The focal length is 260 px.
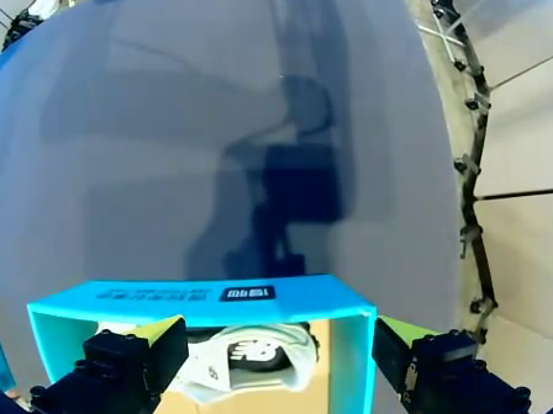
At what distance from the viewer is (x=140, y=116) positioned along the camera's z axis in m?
0.337

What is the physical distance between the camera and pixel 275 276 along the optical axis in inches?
13.17

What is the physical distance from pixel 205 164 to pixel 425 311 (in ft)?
1.311

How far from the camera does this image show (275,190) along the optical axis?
1.121ft

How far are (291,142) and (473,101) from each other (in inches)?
60.84

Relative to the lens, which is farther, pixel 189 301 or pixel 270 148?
pixel 270 148

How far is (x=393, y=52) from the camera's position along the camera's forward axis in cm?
37.1

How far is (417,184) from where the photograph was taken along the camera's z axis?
356 mm

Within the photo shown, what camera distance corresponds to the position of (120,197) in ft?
1.077

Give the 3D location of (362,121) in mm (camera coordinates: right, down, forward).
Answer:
(125, -128, 356)

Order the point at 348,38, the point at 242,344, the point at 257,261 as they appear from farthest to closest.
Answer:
the point at 348,38, the point at 257,261, the point at 242,344

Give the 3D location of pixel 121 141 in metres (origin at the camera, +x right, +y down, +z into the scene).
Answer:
(-0.231, -0.102, 0.333)

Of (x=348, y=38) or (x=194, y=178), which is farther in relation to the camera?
(x=348, y=38)

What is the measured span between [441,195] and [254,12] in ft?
1.431

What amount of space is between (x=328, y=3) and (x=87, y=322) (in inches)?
26.50

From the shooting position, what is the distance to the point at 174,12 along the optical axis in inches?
13.85

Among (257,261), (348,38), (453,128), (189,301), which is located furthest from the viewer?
(453,128)

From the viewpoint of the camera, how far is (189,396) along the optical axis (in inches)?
8.23

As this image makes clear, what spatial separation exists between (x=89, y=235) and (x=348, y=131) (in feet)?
1.365

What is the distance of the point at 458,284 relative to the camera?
1.153ft

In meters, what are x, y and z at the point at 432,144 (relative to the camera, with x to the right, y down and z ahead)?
(0.253, -0.105, 0.363)

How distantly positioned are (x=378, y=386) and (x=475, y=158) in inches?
56.15
